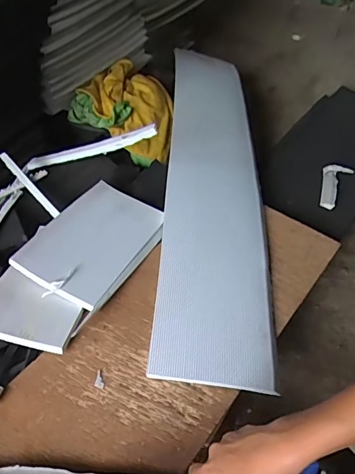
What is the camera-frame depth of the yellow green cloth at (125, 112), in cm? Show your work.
Edge pixels: (75, 91), (168, 151)
Real size across the line of sight ≈ 21.5 cm
Apparent size = √((168 - 75)² + (151 - 91)²) = 111 px
Focal length ≈ 450 px
Depth = focal length × real size / apparent size = 450 × 21.5 / 111 = 87.2 cm
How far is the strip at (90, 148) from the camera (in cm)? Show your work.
Edge pixels: (22, 169), (157, 130)
Real size across the line of sight ≈ 21.7 cm
Apparent size = √((157 - 22)² + (169 - 130)²) = 141 px
Depth = focal length × real size / apparent size = 450 × 21.7 / 141 = 69.3 cm
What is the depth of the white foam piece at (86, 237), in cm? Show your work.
Edge pixels: (132, 197), (49, 289)
Real size across the line of sight ≈ 18.7 cm
Apparent size = √((132 - 49)² + (289 - 197)²) = 124 px
Depth = focal length × real size / apparent size = 450 × 18.7 / 124 = 67.9 cm
